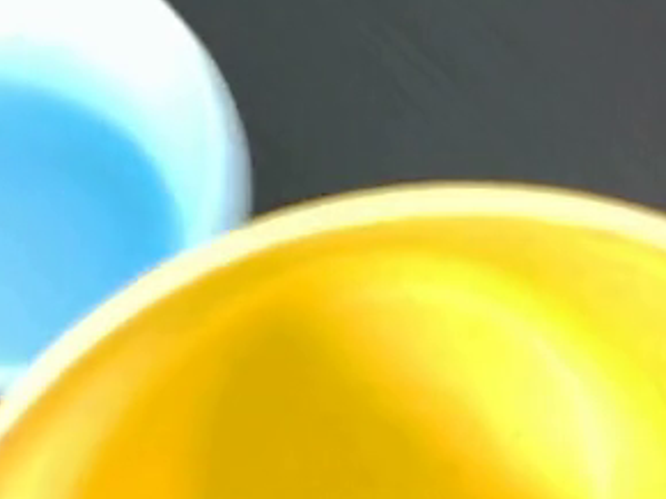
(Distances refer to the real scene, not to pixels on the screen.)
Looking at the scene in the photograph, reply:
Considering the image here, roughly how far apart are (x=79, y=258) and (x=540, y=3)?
0.426ft

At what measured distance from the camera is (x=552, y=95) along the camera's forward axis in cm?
34.1

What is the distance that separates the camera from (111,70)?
0.323 meters

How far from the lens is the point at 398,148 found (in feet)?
1.093

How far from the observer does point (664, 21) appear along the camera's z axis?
34.8cm

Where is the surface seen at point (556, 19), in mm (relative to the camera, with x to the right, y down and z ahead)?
(55, -57, 344)

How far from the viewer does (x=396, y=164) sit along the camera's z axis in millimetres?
332

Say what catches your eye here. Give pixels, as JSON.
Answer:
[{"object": "yellow cup", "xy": [334, 481]}]

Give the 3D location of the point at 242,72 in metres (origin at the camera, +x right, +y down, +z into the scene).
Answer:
(-0.022, -0.043, 0.330)

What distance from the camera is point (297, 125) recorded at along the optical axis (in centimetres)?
33.0

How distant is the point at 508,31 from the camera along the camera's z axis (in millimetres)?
342

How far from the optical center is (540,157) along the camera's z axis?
338mm
